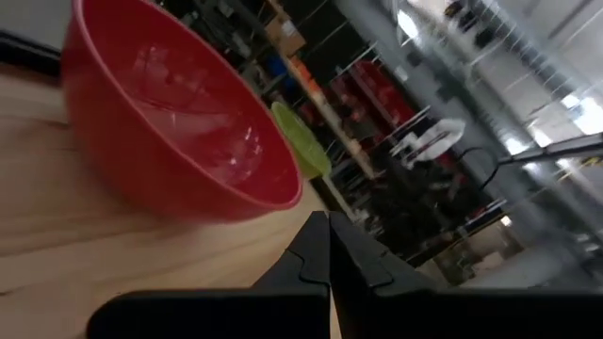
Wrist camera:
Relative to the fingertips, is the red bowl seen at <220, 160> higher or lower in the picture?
higher
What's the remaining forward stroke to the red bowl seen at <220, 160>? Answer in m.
0.253 metres
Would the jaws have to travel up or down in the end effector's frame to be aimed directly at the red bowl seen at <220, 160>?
down
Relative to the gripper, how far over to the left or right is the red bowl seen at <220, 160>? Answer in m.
0.111 metres to the left
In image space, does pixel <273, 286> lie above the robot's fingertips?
no
